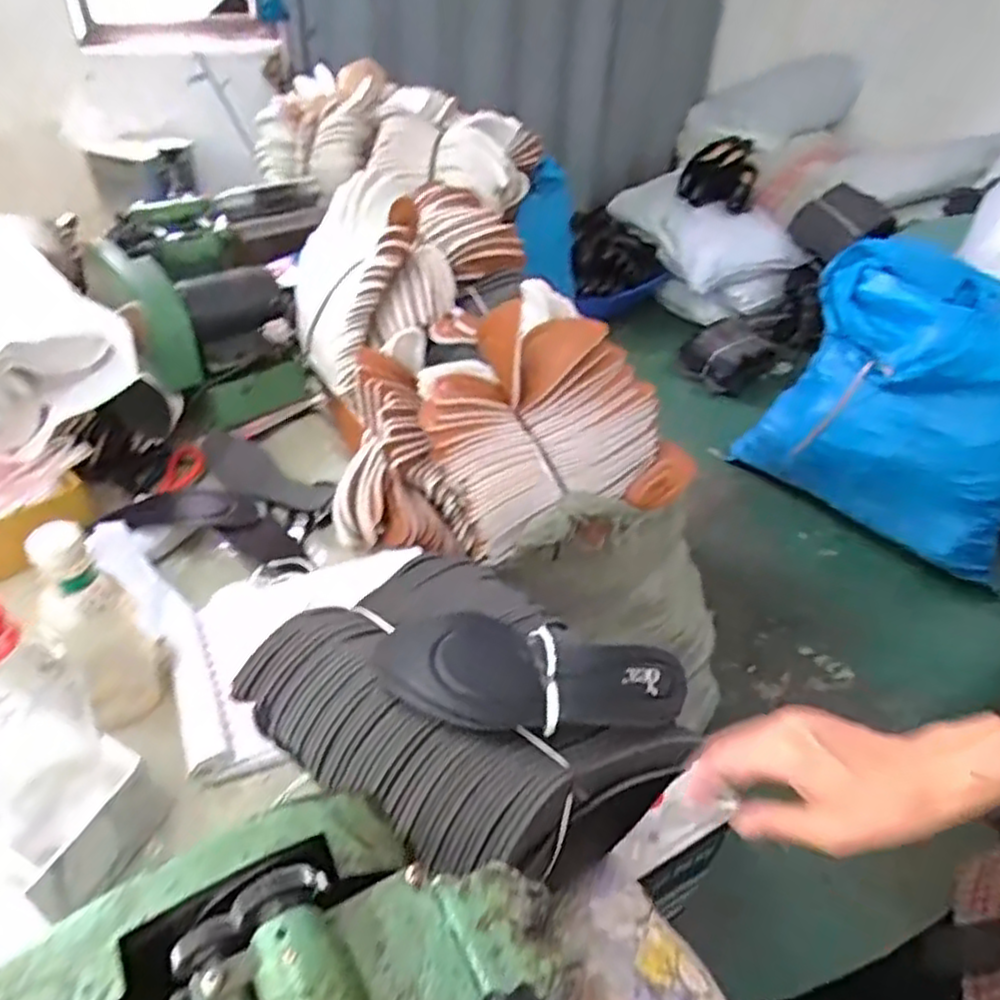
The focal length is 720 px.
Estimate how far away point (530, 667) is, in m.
0.54
